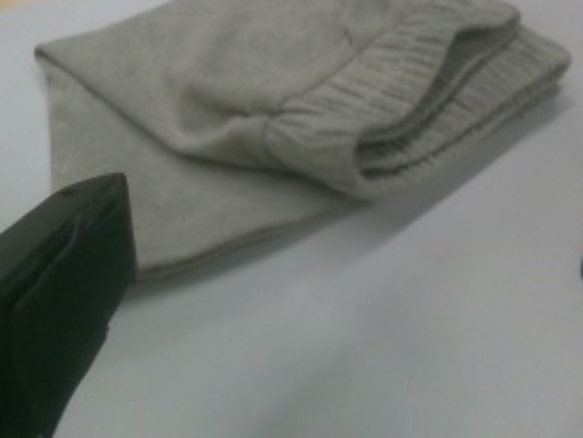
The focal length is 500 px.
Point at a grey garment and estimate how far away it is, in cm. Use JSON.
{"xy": [279, 97], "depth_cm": 20.0}
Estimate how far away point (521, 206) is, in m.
0.201
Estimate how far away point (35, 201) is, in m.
0.204
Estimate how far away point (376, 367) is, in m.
0.154
